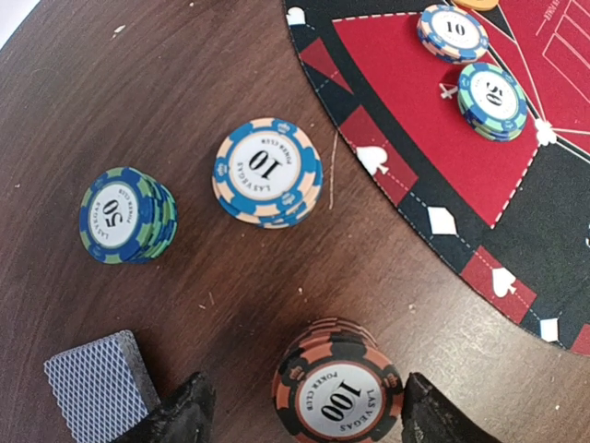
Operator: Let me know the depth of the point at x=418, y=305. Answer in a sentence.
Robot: The camera is separated from the point at x=418, y=305 by 12.6 centimeters.
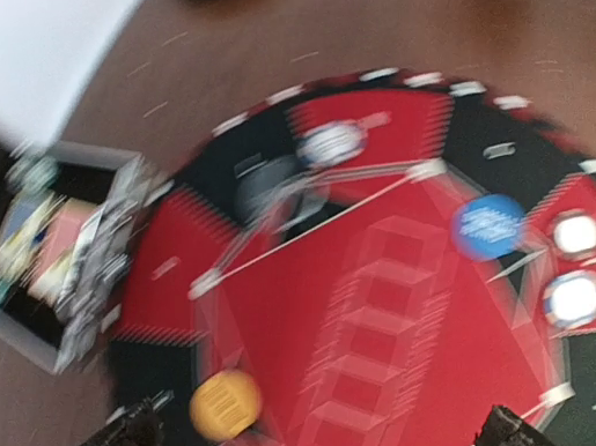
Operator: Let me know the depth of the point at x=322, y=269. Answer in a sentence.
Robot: The camera is separated from the point at x=322, y=269 by 29.5 centimeters.
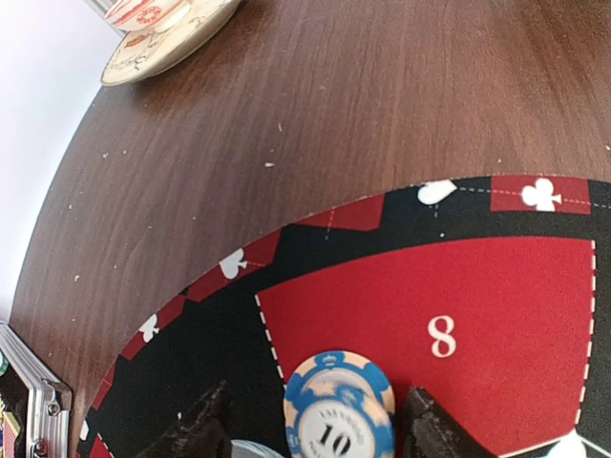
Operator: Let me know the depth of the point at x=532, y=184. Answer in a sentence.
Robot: The camera is separated from the point at x=532, y=184 by 10.2 centimeters.
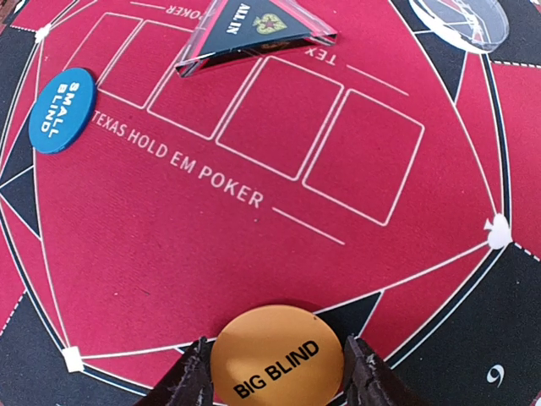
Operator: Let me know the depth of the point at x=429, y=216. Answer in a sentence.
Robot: The camera is separated from the point at x=429, y=216 by 9.9 centimeters.
